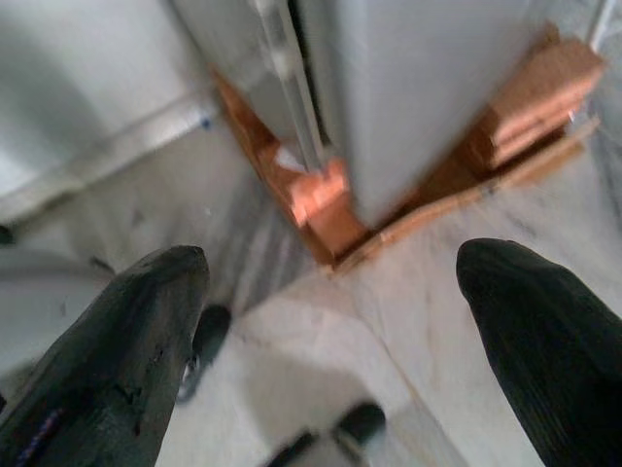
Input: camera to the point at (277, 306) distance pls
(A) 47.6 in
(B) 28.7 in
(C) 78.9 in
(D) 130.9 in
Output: (B) 28.7 in
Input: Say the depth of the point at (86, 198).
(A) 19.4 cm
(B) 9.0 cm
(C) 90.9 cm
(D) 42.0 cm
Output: (C) 90.9 cm
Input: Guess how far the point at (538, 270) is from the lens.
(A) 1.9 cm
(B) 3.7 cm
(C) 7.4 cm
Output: (C) 7.4 cm
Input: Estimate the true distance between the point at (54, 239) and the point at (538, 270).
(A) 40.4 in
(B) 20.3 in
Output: (A) 40.4 in
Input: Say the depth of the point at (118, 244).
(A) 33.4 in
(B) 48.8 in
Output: (A) 33.4 in
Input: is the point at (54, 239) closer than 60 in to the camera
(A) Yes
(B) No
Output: (A) Yes
